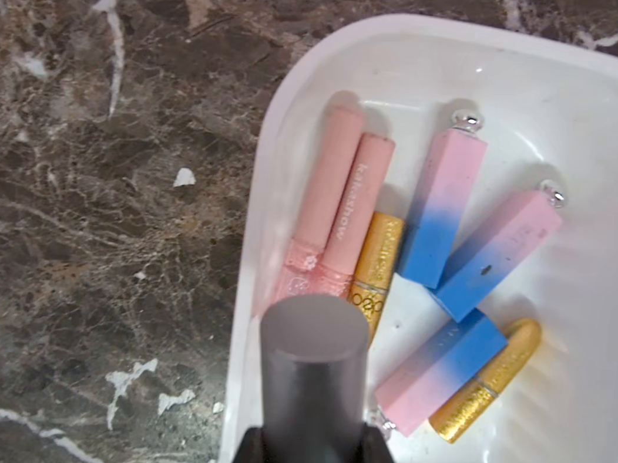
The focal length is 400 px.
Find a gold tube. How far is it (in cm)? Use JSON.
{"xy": [472, 399], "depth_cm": 20.2}
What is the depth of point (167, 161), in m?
0.194
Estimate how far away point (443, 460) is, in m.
0.225
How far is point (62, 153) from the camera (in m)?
0.189
